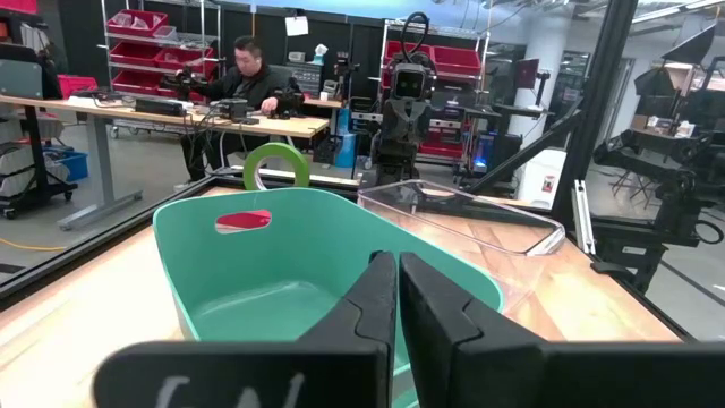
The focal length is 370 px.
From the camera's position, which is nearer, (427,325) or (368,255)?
(427,325)

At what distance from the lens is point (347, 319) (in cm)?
6.6

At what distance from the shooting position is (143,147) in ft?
14.185

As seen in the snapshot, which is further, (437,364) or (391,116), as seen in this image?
(391,116)

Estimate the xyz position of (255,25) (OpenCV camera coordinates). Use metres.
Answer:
(-1.464, -2.418, 4.840)

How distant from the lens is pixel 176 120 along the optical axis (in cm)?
203.8

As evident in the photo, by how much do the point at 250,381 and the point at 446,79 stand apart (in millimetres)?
4602

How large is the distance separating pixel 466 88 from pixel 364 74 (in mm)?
1294

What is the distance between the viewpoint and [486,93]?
4.331 m

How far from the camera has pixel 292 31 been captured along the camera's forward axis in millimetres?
4876

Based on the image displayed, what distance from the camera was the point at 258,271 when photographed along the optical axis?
43.9cm

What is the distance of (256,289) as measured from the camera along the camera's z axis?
42.6 cm

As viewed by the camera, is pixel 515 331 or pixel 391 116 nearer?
pixel 515 331

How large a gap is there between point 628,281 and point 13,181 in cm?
326.3

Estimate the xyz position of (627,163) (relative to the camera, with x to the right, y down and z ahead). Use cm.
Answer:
(63.5, -10.7, 88.3)

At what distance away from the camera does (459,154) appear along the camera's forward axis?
15.245 feet

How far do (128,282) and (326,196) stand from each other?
247 mm
